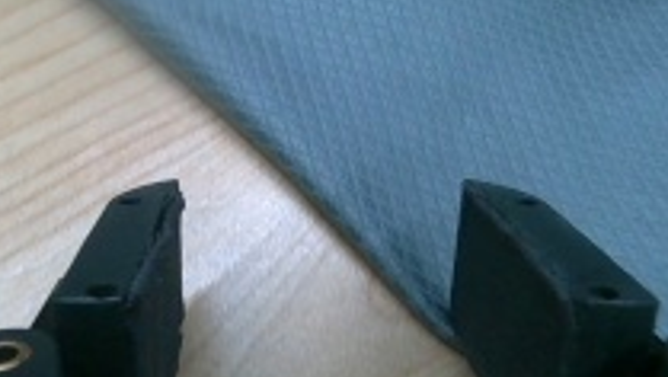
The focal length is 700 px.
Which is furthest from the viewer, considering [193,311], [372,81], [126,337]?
[372,81]

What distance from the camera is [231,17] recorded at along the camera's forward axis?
142 millimetres

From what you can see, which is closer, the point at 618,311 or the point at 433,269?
the point at 618,311

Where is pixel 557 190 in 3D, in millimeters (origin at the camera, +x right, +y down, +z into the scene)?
(38, 0, 125)

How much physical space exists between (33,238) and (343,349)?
2.21 inches

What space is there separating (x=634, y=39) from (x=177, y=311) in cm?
10.8

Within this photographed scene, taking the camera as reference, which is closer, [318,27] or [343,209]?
[343,209]

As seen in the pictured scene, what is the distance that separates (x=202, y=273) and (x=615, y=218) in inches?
2.79

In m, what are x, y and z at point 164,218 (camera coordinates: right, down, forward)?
(-0.021, 0.004, 0.085)

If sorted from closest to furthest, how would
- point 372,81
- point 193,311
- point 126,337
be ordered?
point 126,337
point 193,311
point 372,81

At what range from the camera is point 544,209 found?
3.51 inches

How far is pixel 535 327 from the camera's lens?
76mm

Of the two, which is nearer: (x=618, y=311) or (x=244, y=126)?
(x=618, y=311)

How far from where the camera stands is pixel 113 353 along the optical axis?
67mm

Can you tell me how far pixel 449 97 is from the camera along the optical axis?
0.13 meters

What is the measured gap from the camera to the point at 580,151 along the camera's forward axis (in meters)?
0.13

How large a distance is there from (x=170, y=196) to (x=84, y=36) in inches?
2.64

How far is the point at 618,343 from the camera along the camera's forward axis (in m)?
0.07

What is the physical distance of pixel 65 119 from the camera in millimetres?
129

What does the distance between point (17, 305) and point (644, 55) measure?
12.6cm

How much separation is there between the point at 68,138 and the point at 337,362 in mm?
65

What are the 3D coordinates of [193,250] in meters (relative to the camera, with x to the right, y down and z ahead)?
(-0.024, 0.011, 0.116)

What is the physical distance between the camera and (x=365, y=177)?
0.12 metres
